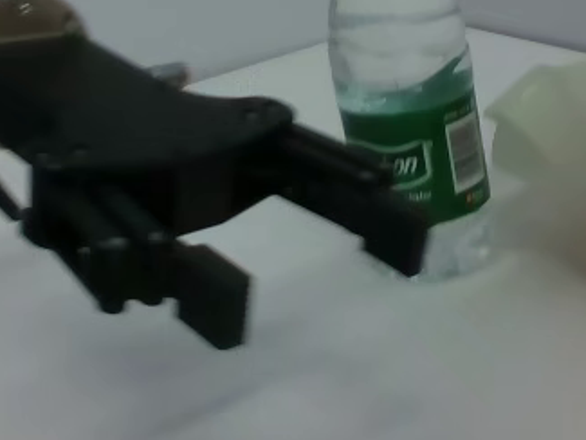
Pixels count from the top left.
**Question:** What's the distance to the spot at pixel (11, 58) from the camera position? (Unit: millimeters)
**Answer:** ~340 mm.

**Question:** Calculate the distance from the spot at pixel (388, 18) to the spot at pixel (166, 136). (Unit: millimeters)
**Answer:** ~170 mm.

**Question:** Measure how far the spot at pixel (540, 150) and the spot at pixel (285, 222) are from each other. (Unit: millimeters)
**Answer:** ~155 mm.

**Question:** how much further back is the spot at pixel (540, 150) compared to the spot at pixel (166, 136)
(Unit: millimeters)
**Answer:** ~178 mm.

**Question:** Give me the range from the camera to the spot at pixel (388, 18). (Unit: millimeters)
**Answer:** ~445 mm.

**Question:** What's the as-the-crow-flies distance from the spot at pixel (11, 58) to the spot at pixel (123, 226)? (Unit: millimeters)
**Answer:** ~93 mm.

